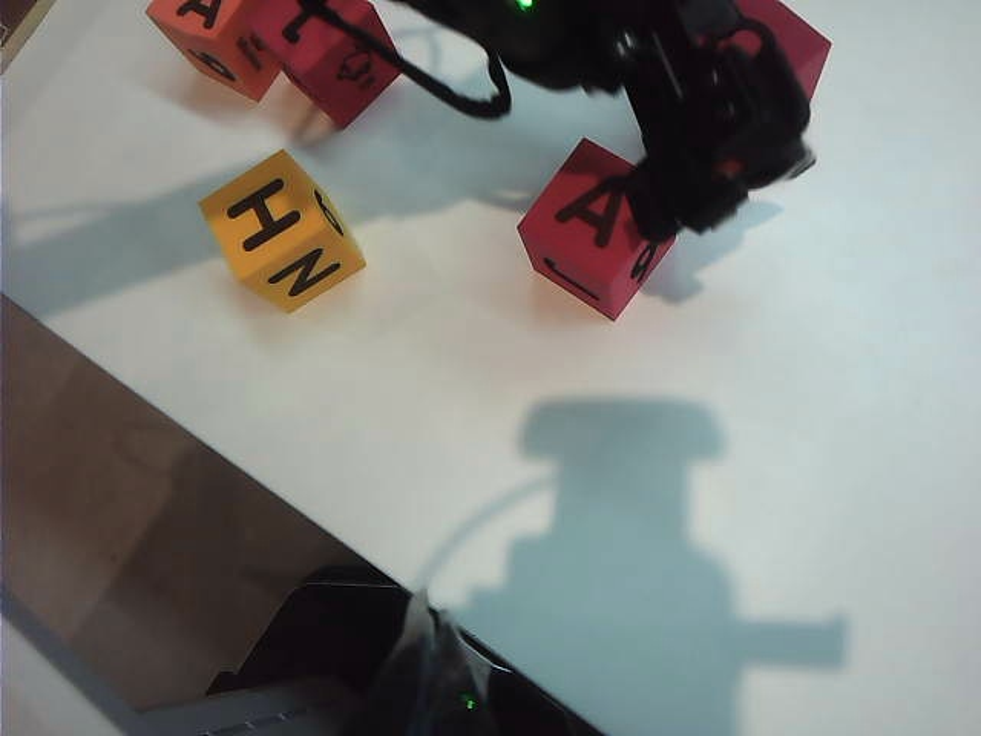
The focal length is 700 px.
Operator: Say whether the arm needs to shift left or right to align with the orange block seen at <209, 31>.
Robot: left
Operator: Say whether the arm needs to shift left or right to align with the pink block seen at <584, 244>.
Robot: right
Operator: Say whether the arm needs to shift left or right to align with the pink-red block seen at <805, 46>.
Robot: right
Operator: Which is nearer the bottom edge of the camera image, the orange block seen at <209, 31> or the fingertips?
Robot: the fingertips
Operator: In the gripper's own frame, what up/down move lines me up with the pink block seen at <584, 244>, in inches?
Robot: 1.1 inches down
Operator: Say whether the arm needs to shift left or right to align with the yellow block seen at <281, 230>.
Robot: left
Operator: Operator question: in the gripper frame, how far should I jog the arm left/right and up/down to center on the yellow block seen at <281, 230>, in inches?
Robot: 3.9 inches to the left and 1.4 inches down
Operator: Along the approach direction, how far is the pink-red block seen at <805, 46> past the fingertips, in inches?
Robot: 10.3 inches
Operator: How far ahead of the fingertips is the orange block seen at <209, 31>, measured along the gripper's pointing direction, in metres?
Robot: 0.336 metres
